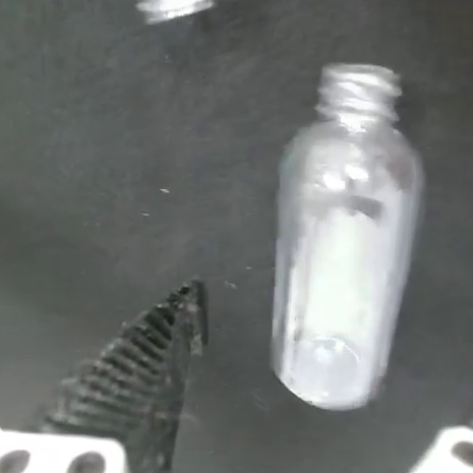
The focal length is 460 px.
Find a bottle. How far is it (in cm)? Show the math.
Position in the image: (352, 174)
Edges: (278, 233), (412, 240)
Apparent span = sqrt((412 - 278)^2 + (240 - 233)^2) = 134 px
Real span: about 5.1 cm
Distance = focal length * real span / apparent span = 460 * 5.1 / 134 = 17.5 cm
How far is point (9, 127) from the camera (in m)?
0.175
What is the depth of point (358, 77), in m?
0.153
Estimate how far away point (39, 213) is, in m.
0.190
